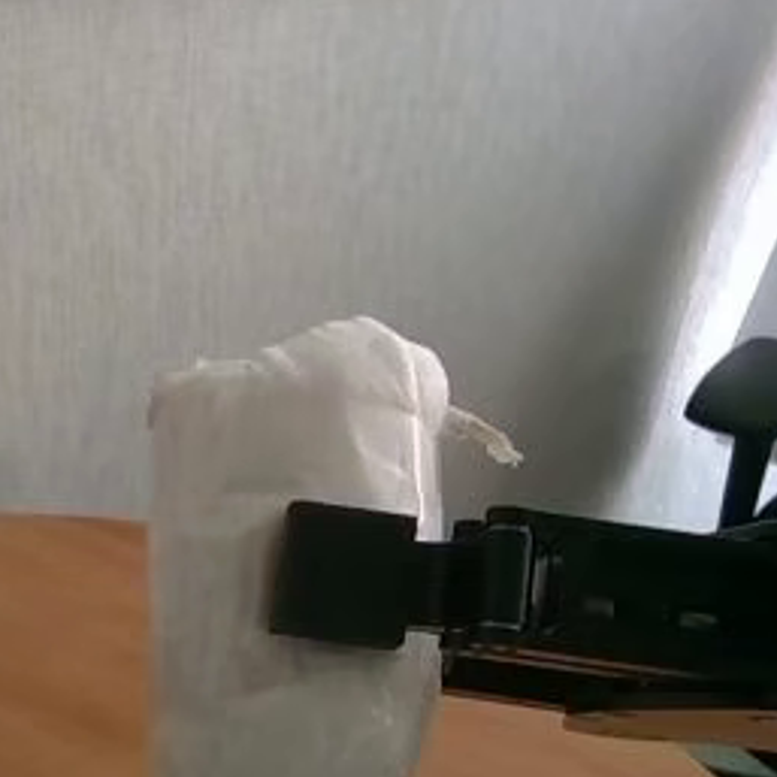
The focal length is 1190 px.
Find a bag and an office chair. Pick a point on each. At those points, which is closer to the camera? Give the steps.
Bag: at (288, 727), depth ≈ 15.7 cm
Office chair: at (772, 394), depth ≈ 103.7 cm
Depths: 15.7 < 103.7
Answer: bag
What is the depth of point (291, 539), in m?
0.152
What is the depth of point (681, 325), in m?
1.228
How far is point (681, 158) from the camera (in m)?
1.055
